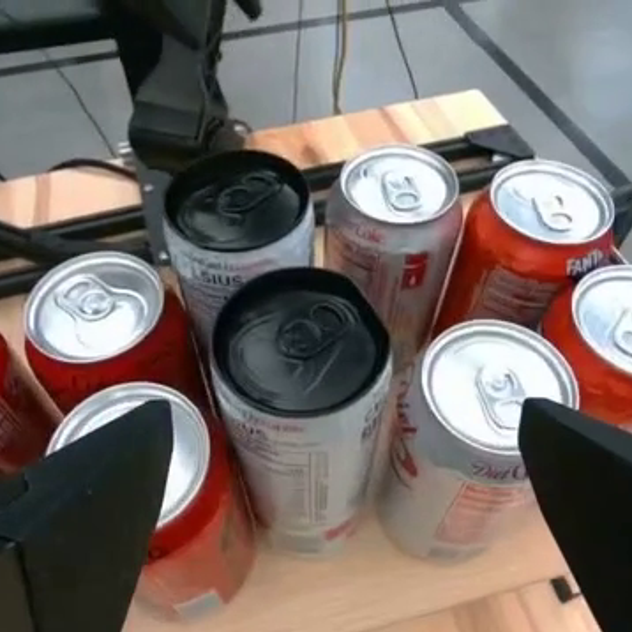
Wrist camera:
(1) would 30 mm of forward travel leave the gripper short of the cans at column 304, row 382
Solution: Yes
